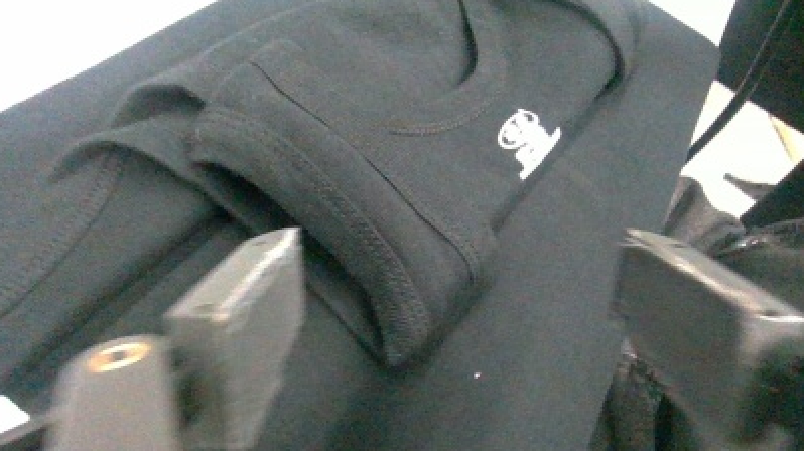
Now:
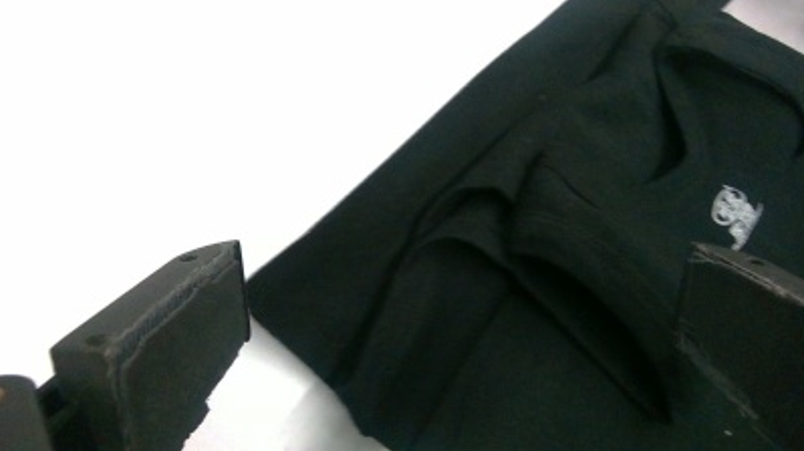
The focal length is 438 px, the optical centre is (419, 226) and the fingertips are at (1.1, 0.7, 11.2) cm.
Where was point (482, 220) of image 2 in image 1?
[162, 122]
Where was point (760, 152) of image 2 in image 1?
[564, 78]
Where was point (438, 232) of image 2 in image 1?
[101, 136]
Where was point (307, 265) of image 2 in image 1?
out of view
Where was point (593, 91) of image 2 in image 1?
out of view
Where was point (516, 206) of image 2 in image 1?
[204, 106]
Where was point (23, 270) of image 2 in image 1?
out of view
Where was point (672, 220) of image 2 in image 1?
[445, 141]
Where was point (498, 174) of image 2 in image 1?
[191, 71]
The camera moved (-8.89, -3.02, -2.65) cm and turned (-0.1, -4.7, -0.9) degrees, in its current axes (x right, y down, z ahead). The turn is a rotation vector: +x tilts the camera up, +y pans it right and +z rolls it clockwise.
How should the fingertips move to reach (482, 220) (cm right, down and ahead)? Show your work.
Same point in image 1: (162, 122)
Lens distortion: small
Corrected for the turn = (162, 122) rotated by (0.1, 4.7, 0.9) degrees = (210, 122)
Disparity in x = 210 - 482 = -272 px
Pixels from centre = 210 - 419 = -209 px
Depth = (focal length * move right - pixels from centre * move ahead) / disparity = (438 * (-8.89) - (-209) * (-2.65)) / (-272) = (-3893.82 - 553.85) / (-272) = -4447.67 / (-272) = 16.4 cm
Right of the camera = (x - centre x) * depth / focal length = (482 - 419) * 16.4 / 438 = 2.4 cm
Down from the camera = (y - centre y) * depth / focal length = (220 - 226) * 16.4 / 438 = -0.2 cm
Offset = (right, down, depth) - fingertips = (2.4, -0.2, 16.4) - (1.1, 0.7, 11.2) = (1.3, -0.9, 5.2) cm
Between the fingers? no
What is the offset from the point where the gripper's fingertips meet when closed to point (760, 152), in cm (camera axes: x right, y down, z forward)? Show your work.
Same point in image 1: (564, 78)
Lens distortion: small
Corrected for the turn = (564, 78) rotated by (0.1, 4.7, 0.9) degrees = (608, 75)
Disparity in x = 608 - 760 = -152 px
Pixels from centre = 608 - 419 = 189 px
Depth = (focal length * move right - pixels from centre * move ahead) / disparity = (438 * (-8.89) - 189 * (-2.65)) / (-152) = (-3893.82 - (-500.85)) / (-152) = -3392.97 / (-152) = 22.3 cm
Right of the camera ≈ 17.6 cm
Down from the camera ≈ -3.9 cm
Offset = (right, down, depth) - fingertips = (17.6, -3.9, 22.3) - (1.1, 0.7, 11.2) = (16.5, -4.6, 11.1) cm
Between the fingers? no
